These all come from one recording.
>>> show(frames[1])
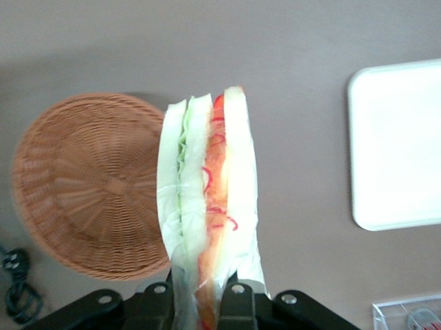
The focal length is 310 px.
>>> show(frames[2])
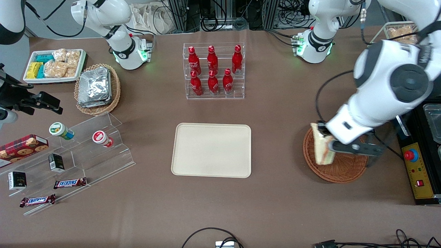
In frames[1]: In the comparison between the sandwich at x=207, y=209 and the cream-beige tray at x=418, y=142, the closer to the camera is the sandwich.
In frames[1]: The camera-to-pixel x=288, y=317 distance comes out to 0.10 meters.
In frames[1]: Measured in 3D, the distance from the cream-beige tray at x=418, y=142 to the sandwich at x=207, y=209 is 0.48 meters.
